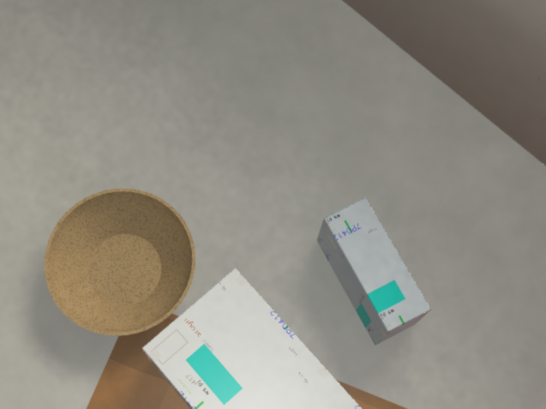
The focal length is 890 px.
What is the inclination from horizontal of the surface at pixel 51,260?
approximately 60 deg
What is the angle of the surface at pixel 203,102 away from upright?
approximately 90 deg
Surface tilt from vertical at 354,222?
approximately 90 deg
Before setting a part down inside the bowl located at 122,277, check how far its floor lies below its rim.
approximately 4.1 centimetres
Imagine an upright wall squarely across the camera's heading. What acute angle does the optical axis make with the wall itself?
approximately 18 deg
